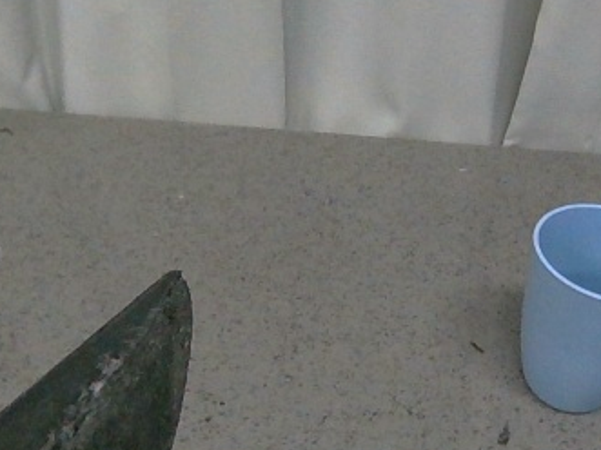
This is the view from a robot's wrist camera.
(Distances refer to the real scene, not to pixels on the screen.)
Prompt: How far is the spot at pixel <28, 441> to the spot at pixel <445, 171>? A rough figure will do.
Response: 0.56 meters

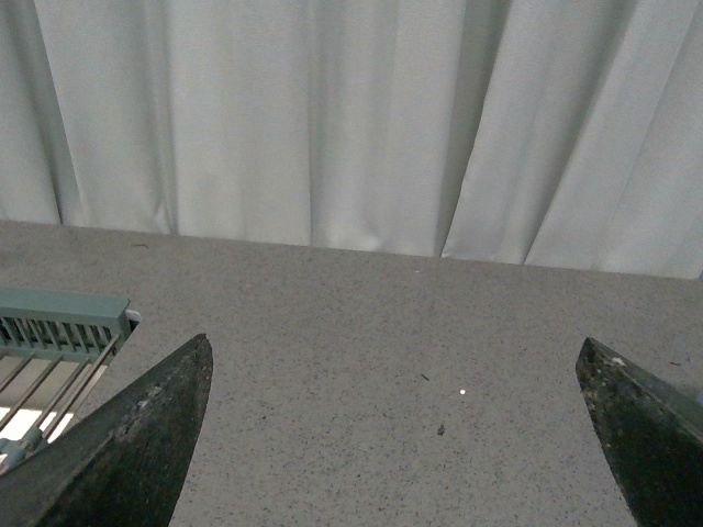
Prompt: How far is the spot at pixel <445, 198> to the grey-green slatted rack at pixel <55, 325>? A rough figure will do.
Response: 0.51 meters

